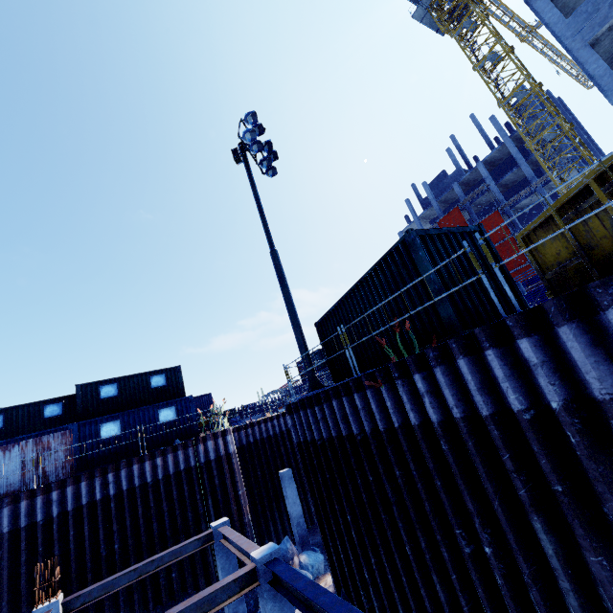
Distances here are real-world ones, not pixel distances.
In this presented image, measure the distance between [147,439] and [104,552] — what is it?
5.26m

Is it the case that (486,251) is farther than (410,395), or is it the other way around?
(410,395)

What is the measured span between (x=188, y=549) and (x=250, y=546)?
3912 mm

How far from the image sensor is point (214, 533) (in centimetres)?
1111

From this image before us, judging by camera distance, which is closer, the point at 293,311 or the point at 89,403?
the point at 293,311

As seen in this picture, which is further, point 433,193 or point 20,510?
point 433,193

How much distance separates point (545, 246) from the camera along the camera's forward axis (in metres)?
5.96

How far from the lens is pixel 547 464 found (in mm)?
4098

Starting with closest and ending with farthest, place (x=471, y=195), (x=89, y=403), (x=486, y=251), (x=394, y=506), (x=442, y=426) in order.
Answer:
(x=486, y=251)
(x=442, y=426)
(x=394, y=506)
(x=89, y=403)
(x=471, y=195)

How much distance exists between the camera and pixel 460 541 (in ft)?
17.5

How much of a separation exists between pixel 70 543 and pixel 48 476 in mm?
3939

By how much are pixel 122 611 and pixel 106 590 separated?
4.81m

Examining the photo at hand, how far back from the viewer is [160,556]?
10375 millimetres

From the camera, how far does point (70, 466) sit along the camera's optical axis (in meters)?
15.4

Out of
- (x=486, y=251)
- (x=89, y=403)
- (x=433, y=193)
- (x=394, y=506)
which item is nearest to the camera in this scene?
(x=486, y=251)

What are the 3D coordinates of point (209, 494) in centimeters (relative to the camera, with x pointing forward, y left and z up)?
(1542, 489, -947)

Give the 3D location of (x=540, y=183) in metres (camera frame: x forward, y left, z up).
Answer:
(36.38, -27.79, 14.61)

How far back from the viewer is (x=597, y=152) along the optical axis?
4109 centimetres

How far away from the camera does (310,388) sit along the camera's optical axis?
34.3 ft

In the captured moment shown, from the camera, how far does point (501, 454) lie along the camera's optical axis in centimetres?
459

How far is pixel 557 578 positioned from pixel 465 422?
6.96ft

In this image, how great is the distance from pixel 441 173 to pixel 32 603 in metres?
66.8

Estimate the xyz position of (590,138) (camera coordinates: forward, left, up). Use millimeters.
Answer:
(44438, -41174, 24371)
